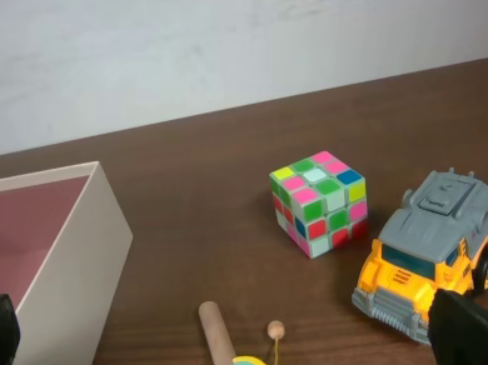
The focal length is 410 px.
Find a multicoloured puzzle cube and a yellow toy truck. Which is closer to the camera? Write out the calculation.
Multicoloured puzzle cube: pixel (318, 186), depth ≈ 31.3 cm
Yellow toy truck: pixel (432, 255), depth ≈ 22.4 cm
Depths: 22.4 < 31.3
Answer: yellow toy truck
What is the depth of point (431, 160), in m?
0.40
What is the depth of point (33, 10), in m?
0.56
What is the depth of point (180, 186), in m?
0.47
